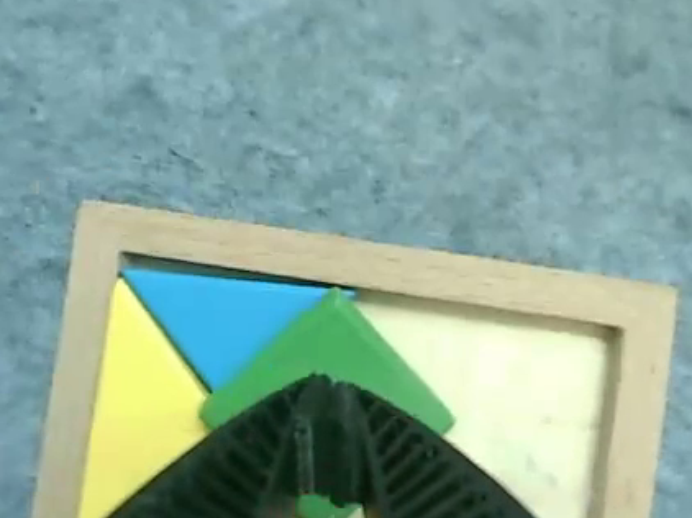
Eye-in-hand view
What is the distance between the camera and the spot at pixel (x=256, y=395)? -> Around 6.0 in.
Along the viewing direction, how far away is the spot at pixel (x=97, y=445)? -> Around 6.3 in.
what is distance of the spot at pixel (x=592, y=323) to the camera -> Around 5.9 in.
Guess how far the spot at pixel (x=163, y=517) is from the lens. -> Around 3.7 in.
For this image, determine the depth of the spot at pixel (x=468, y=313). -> Around 6.2 in.
